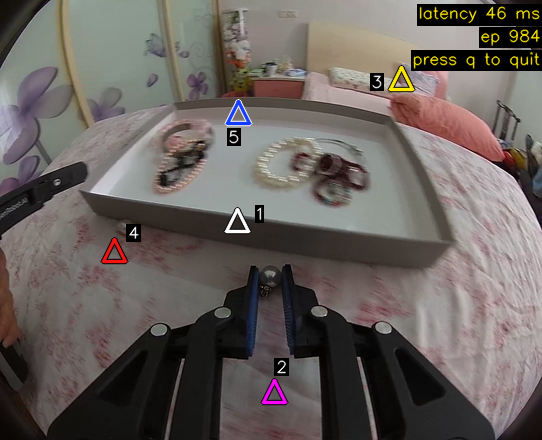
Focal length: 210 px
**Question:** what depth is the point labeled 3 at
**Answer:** 134.2 cm

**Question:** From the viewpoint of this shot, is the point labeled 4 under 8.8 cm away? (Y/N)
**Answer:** N

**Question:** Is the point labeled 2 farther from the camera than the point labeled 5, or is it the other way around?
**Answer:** The point labeled 5

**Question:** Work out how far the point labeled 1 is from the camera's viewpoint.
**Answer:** 11.6 cm

